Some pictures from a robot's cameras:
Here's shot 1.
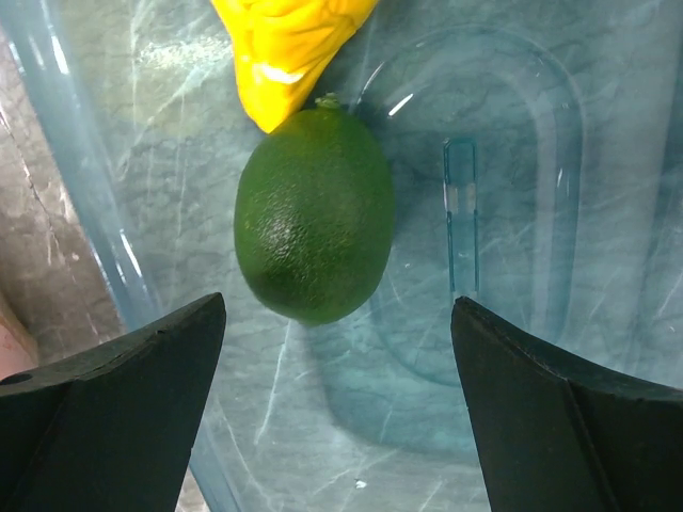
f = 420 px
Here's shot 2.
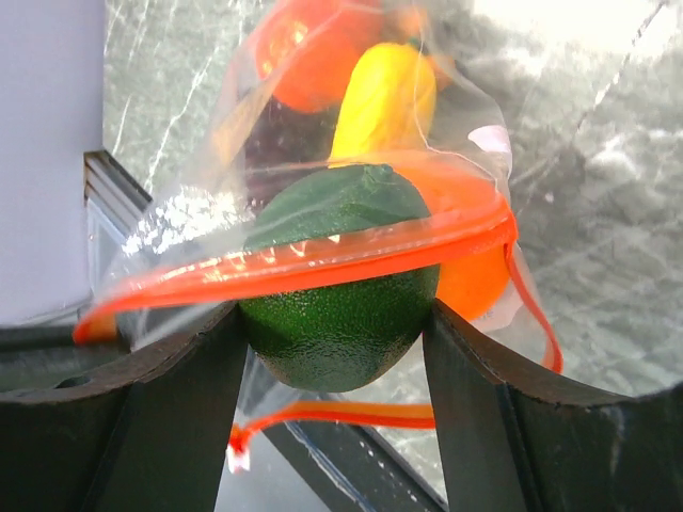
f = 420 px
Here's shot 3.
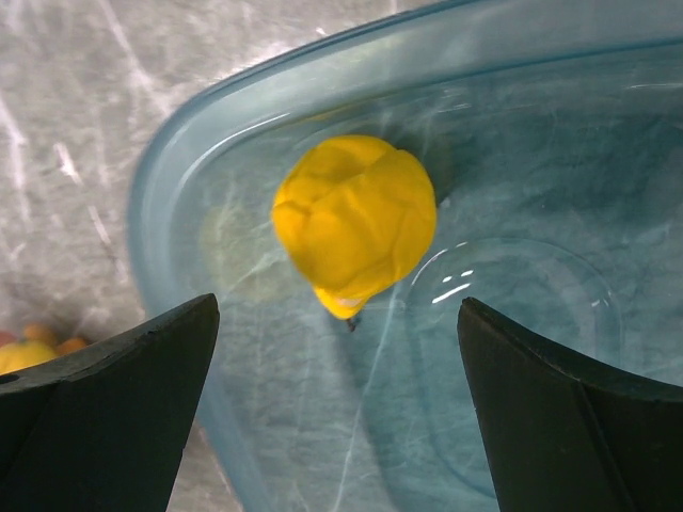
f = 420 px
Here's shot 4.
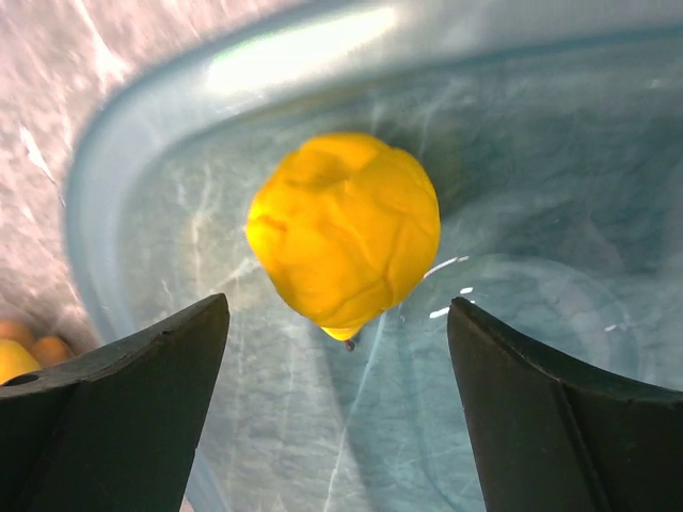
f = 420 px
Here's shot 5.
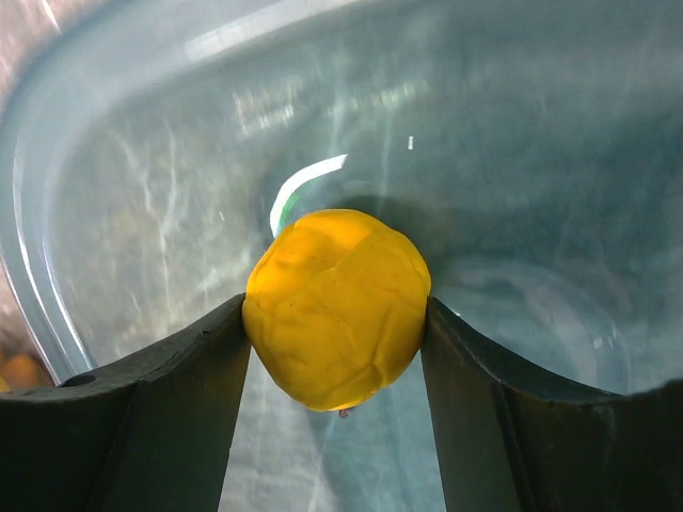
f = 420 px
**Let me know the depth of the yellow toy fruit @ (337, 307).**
About 12.2 centimetres.

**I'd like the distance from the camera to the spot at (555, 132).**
About 12.6 centimetres.

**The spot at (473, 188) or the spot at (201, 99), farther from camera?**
The spot at (201, 99).

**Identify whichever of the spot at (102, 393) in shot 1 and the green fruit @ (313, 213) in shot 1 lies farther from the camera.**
The green fruit @ (313, 213) in shot 1.

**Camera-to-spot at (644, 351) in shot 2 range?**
About 22.6 centimetres.

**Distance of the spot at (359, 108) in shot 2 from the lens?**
About 20.6 centimetres.

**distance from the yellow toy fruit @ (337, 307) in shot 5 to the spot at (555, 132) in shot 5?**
About 8.4 centimetres.

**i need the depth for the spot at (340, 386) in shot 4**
About 23.3 centimetres.

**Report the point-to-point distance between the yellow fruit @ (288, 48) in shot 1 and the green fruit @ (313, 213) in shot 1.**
About 5.5 centimetres.

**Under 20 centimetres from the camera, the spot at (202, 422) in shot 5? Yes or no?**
Yes.

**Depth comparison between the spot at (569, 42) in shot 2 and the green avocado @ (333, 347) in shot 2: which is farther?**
The spot at (569, 42) in shot 2.

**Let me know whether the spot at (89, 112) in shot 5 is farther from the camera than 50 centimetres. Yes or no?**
No.

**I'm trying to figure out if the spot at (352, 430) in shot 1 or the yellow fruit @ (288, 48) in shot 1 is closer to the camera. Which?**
The yellow fruit @ (288, 48) in shot 1.

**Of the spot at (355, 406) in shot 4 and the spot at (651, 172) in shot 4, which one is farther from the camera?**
The spot at (355, 406) in shot 4.

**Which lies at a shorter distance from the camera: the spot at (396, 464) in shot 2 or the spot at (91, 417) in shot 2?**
The spot at (91, 417) in shot 2.

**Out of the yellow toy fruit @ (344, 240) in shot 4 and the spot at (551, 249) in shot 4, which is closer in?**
The yellow toy fruit @ (344, 240) in shot 4.

